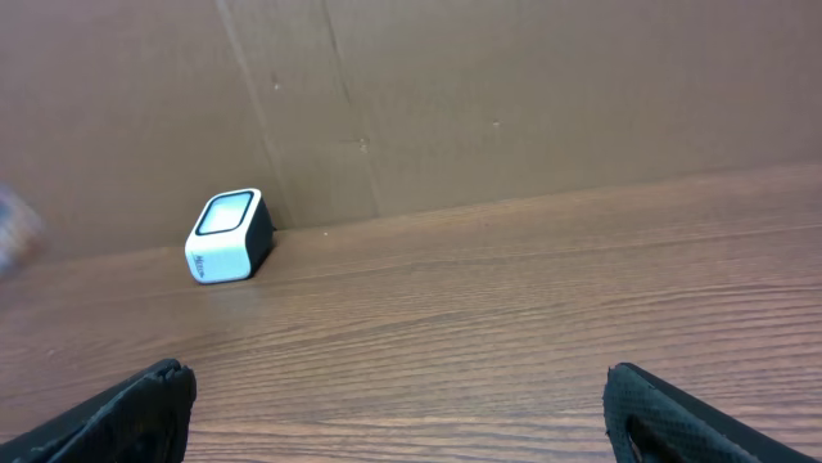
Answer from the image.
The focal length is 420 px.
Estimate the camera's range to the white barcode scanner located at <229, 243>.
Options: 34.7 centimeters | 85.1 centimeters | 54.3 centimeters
54.3 centimeters
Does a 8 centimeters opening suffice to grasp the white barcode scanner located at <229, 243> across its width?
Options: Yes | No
No
